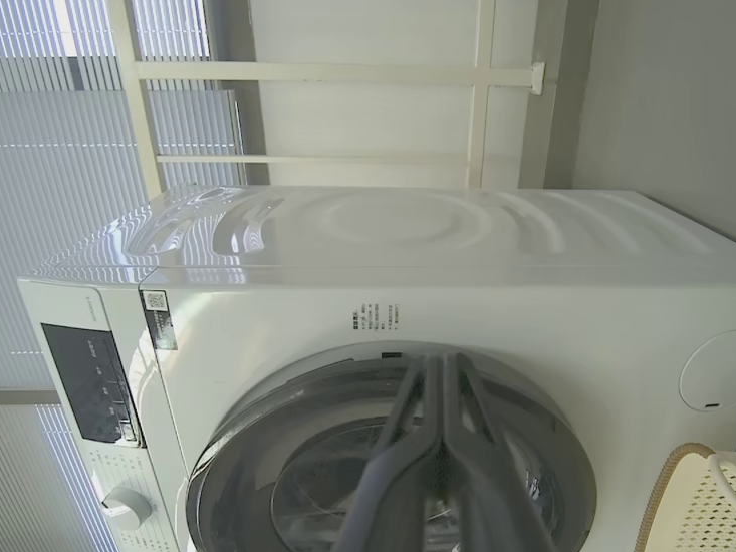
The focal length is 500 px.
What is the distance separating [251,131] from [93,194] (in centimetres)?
51.8

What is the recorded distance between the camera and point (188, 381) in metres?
0.438

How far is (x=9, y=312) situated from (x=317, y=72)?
3.814 feet

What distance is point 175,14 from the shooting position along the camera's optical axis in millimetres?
1097

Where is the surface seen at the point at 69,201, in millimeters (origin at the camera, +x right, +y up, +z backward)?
(-790, 198, -1407)

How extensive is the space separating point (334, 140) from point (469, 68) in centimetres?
34.2

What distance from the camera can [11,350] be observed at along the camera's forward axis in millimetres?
1585

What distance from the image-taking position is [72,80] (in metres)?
1.286

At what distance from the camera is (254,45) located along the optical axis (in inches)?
43.98

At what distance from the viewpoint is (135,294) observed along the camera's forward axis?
415 millimetres

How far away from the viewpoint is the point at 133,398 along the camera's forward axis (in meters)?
0.455

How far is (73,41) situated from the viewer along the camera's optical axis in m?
1.247

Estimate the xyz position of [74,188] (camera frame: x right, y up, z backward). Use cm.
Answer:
(-76.8, 23.1, -139.2)

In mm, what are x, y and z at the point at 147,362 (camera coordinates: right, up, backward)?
(-185, -73, -438)

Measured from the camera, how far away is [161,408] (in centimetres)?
45.5
